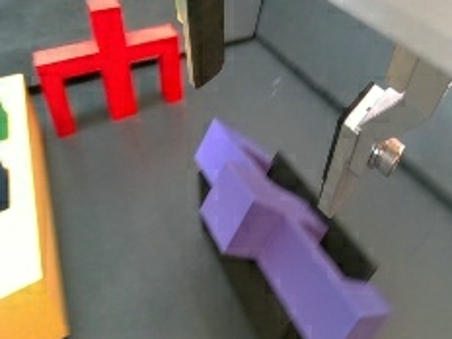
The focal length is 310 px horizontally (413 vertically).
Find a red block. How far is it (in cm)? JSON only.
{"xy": [112, 51], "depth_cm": 34.3}
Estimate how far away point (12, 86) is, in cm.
30.9
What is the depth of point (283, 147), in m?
0.362
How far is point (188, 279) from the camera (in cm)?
24.8
